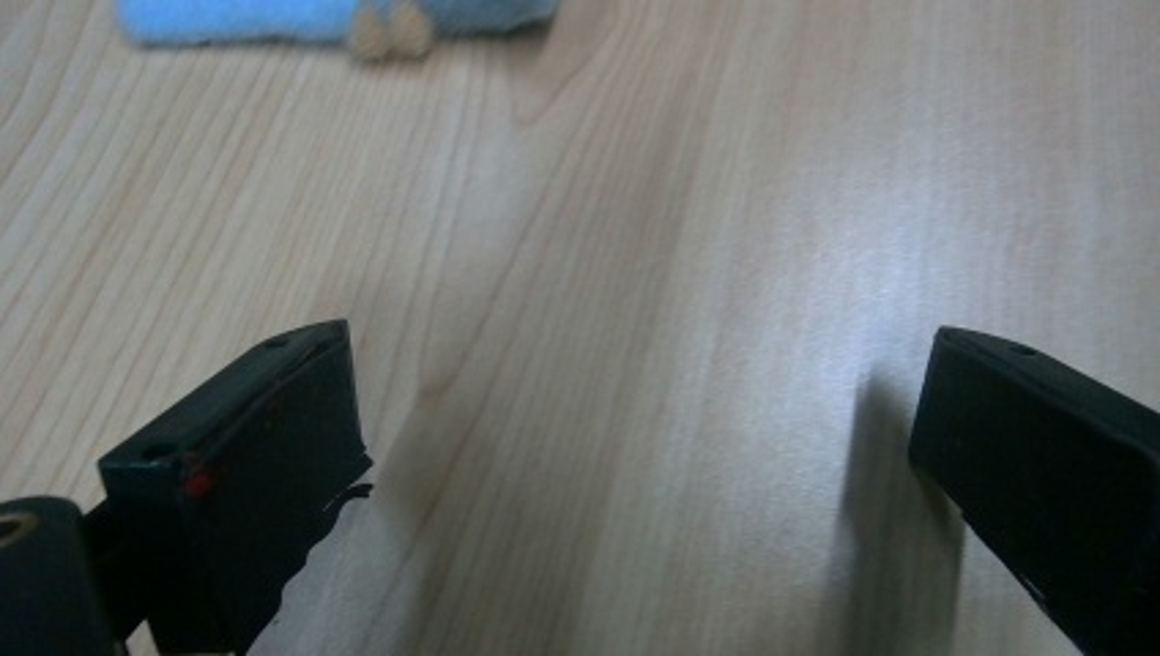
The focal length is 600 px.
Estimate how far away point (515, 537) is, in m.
0.099
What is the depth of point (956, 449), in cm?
8.0
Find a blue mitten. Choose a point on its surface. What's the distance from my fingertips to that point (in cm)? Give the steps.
Where the fingertips would meet: at (630, 367), depth ≈ 11.4 cm
Blue mitten: at (384, 28), depth ≈ 13.2 cm
Ahead = object depth - fingertip depth = 13.2 - 11.4 = 1.8 cm
Right of the fingertips ≈ -5.3 cm
Down from the fingertips ≈ -7.5 cm
Straight-line distance = sqrt(ahead^2 + right^2 + down^2) = sqrt(1.8^2 + (-5.3)^2 + (-7.5)^2) = 9.4 cm
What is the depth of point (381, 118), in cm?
12.8
